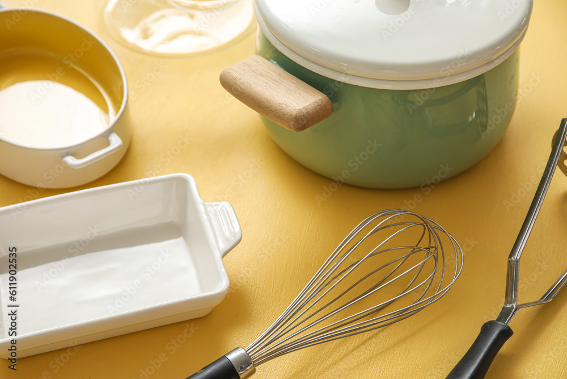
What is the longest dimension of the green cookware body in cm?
18.7
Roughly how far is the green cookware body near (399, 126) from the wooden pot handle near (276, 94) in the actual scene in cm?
9.8
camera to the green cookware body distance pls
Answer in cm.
62.9
